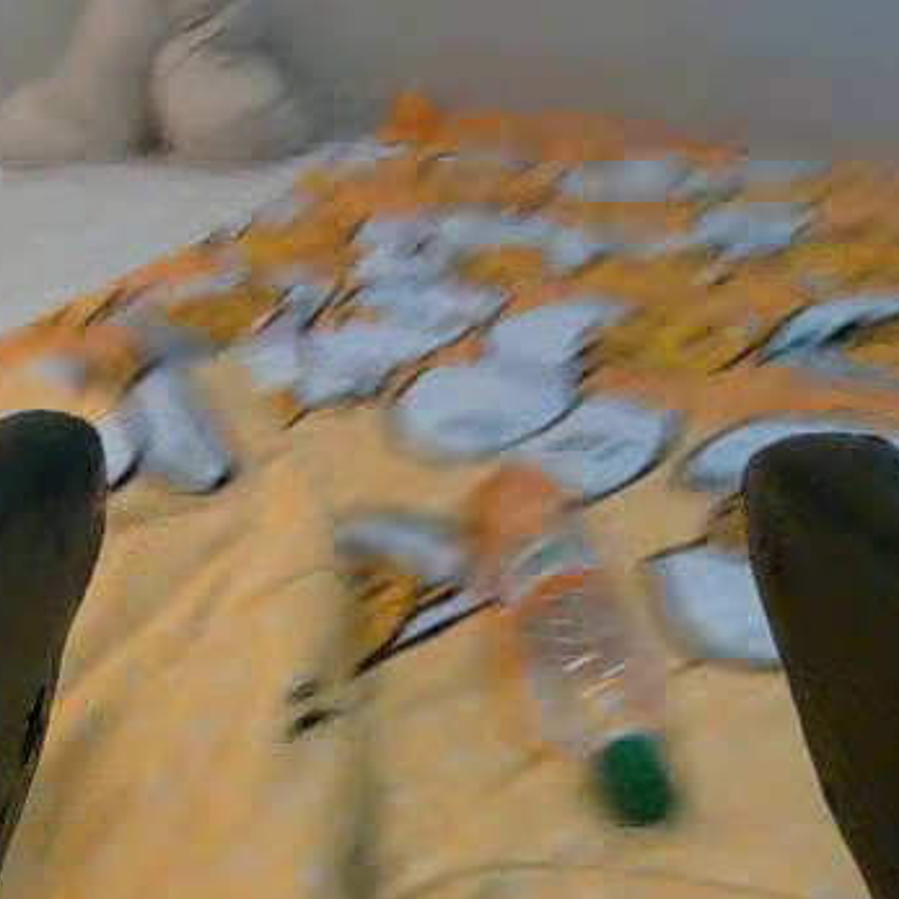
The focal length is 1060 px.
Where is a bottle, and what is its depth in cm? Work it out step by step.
Position in the image: (584, 672)
Opposite edges: (516, 678), (629, 619)
Span in pixels = sqrt((629 - 516)^2 + (678 - 619)^2) = 127 px
Physical span: about 5.5 cm
Distance from the camera = focal length * physical span / span in pixels = 1060 * 5.5 / 127 = 45.9 cm
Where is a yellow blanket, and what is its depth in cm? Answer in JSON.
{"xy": [291, 768], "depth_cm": 37.1}
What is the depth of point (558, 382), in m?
0.709
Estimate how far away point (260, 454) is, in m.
0.548
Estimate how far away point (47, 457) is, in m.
0.093
